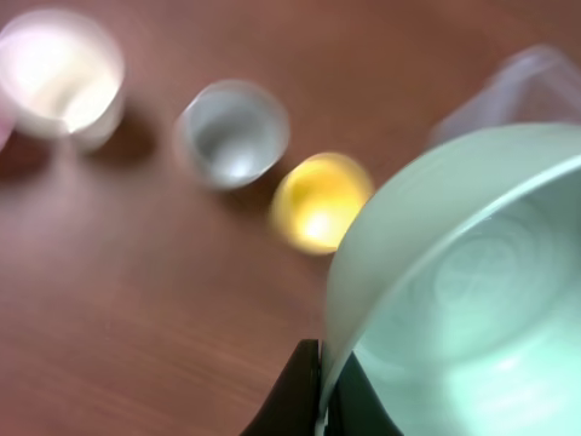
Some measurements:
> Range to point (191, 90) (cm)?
~39.3 centimetres
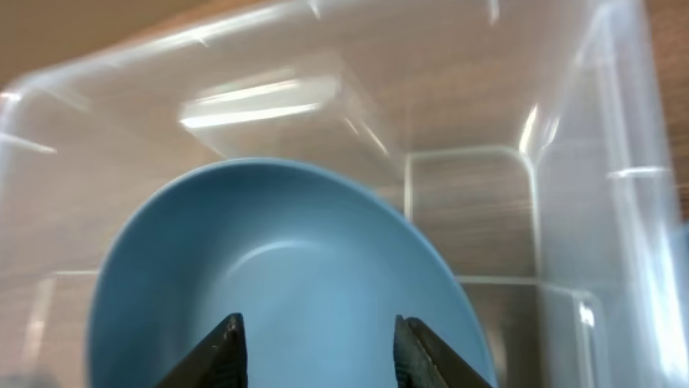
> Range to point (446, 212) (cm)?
~23.5 centimetres
